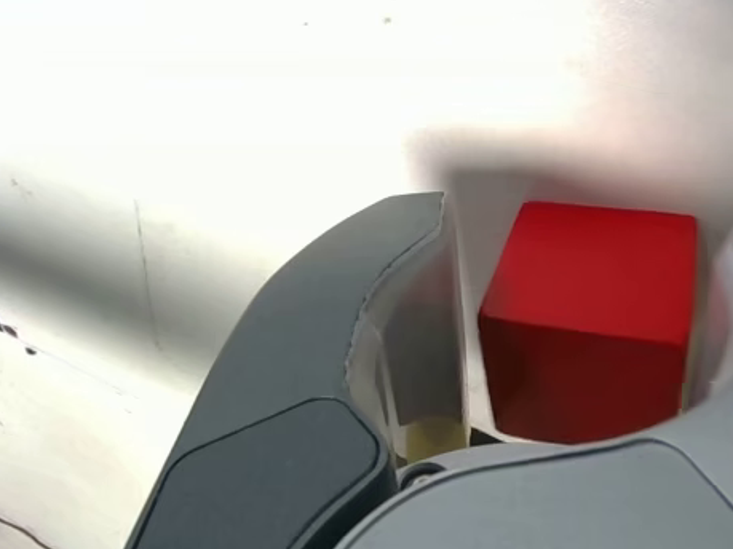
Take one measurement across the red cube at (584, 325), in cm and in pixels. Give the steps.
True size ≈ 3.8 cm
Endpoints: (479, 316), (689, 334)
Size in pixels = √((689 − 479)² + (334 − 316)²) = 211 px
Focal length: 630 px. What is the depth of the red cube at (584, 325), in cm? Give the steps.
Depth = focal length × true size / size in pixels = 630 × 3.8 / 211 = 11.3 cm
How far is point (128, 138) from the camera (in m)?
0.183
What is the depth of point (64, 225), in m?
0.226
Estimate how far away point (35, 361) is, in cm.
31.9
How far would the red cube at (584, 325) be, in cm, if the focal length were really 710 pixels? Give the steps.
Depth = focal length × true size / size in pixels = 710 × 3.8 / 211 = 12.8 cm
